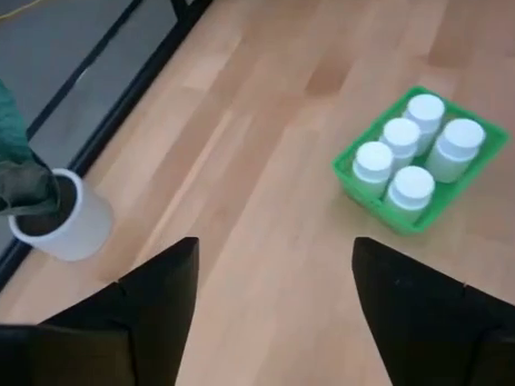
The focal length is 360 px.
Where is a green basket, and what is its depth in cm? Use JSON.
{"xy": [446, 191], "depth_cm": 39.7}
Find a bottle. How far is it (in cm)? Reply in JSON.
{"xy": [456, 148], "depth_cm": 35.4}
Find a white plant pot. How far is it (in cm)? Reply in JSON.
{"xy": [73, 241], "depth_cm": 42.1}
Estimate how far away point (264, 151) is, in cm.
48.5
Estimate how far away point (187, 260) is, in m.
0.088
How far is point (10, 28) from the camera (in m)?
2.401
